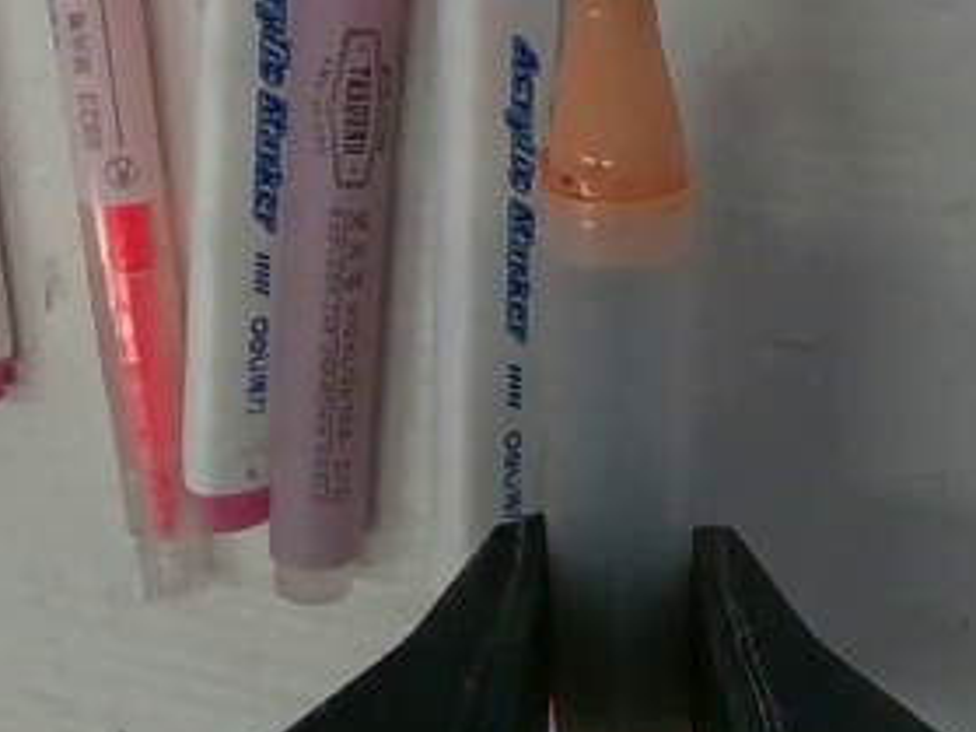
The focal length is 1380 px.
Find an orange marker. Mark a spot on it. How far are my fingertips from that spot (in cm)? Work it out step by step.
Where the fingertips would meet: at (619, 488), depth ≈ 14.9 cm
Orange marker: at (624, 204), depth ≈ 11.7 cm
Forward = object depth − fingertip depth = 11.7 − 14.9 = -3.2 cm
Right of the fingertips ≈ 0.1 cm
Down from the fingertips ≈ -2.8 cm
Distance = √(forward² + right² + down²) = √((-3.2)² + 0.1² + (-2.8)²) = 4.3 cm
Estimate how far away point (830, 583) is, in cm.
15.7
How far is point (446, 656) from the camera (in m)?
0.102
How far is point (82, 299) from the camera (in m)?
0.176
